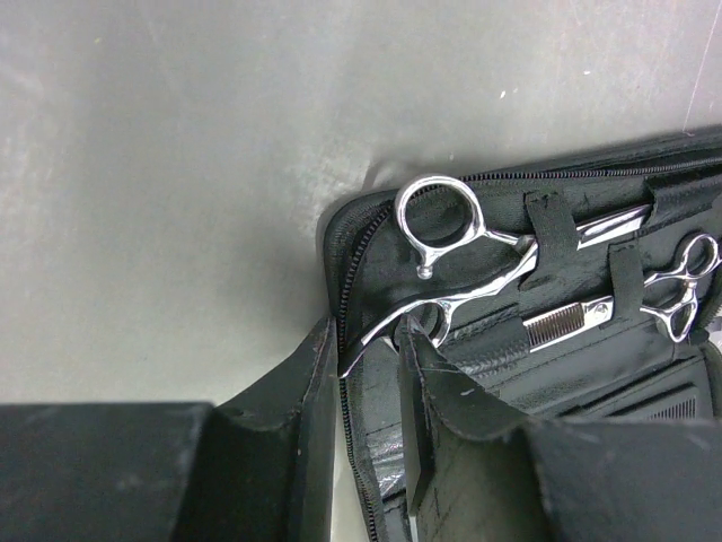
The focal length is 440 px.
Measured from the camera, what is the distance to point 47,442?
32 millimetres

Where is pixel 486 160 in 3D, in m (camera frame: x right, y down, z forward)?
(0.043, -0.040, 0.158)

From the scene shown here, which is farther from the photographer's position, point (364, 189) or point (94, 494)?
point (364, 189)

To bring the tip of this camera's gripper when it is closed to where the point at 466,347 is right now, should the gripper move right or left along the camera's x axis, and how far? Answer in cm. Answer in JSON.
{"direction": "right", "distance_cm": 3.8}

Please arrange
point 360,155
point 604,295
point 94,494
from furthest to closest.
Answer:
point 604,295
point 360,155
point 94,494

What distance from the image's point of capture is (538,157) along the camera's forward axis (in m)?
0.167

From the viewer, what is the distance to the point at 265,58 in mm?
117

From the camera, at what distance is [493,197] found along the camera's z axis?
156 mm

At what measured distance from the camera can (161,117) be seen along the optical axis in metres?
0.112

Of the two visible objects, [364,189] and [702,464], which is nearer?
[702,464]

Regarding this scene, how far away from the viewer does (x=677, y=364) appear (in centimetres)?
24.4

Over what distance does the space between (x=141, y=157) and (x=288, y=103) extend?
0.042 m

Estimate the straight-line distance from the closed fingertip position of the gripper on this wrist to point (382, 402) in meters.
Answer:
0.036

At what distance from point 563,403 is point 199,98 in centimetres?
20.1

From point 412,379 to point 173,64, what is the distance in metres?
0.096

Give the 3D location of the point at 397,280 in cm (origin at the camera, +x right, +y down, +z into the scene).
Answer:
(1.1, 0.3, 15.2)

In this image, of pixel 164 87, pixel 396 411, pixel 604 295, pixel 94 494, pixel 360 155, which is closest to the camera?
pixel 94 494

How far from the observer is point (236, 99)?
0.118m

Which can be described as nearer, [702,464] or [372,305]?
[702,464]

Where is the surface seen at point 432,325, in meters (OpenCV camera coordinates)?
(0.025, 0.020, 0.166)

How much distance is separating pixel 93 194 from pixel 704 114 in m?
0.247

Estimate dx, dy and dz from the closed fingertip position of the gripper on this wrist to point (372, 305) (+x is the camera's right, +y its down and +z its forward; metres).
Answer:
(0.001, -0.008, 0.002)

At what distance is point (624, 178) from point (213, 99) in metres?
0.161

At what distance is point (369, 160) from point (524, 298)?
0.288ft

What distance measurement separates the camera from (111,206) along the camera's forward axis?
0.113 meters

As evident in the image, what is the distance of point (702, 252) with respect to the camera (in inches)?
8.89

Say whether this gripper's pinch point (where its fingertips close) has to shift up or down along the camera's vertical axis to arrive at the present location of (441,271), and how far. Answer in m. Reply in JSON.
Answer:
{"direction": "up", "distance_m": 0.019}
